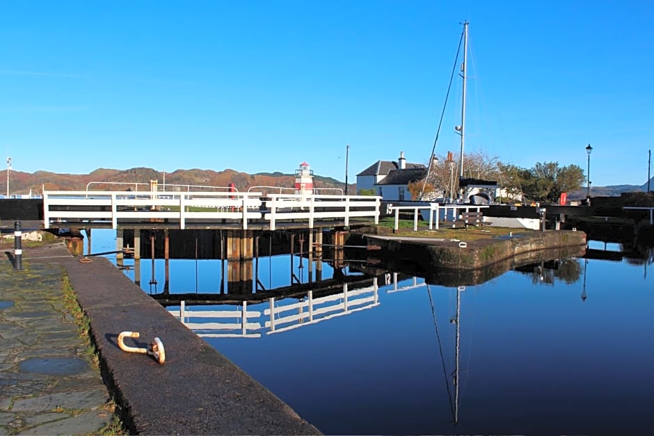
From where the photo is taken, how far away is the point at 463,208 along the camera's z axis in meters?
27.7

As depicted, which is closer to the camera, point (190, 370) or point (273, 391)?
point (190, 370)

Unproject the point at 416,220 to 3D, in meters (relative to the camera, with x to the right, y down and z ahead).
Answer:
(3.63, 0.08, 22.59)

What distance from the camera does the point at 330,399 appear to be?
6918mm

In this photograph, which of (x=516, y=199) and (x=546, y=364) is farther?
(x=516, y=199)

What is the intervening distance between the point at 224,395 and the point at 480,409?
3454mm

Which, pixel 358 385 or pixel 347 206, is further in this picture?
pixel 347 206

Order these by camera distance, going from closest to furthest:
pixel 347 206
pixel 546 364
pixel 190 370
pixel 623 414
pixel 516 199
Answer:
pixel 190 370 < pixel 623 414 < pixel 546 364 < pixel 347 206 < pixel 516 199

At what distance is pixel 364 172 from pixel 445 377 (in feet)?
212

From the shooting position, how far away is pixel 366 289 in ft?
51.3

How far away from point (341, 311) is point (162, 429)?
8.74m

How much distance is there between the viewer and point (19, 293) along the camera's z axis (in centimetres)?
834

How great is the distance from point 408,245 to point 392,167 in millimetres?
51873

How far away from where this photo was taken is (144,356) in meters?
5.48

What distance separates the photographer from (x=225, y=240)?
776 inches

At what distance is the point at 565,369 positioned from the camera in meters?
8.18

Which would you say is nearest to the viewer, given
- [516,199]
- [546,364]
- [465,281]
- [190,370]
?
[190,370]

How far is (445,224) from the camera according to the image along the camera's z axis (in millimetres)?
26797

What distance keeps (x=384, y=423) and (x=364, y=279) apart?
1121 centimetres

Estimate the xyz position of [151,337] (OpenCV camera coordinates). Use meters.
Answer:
(-1.97, 1.34, 6.23)

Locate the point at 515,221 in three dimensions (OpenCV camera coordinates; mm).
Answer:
(9461, 175, 27969)

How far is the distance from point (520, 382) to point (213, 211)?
24.2 meters

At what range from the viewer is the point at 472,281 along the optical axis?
1617 cm
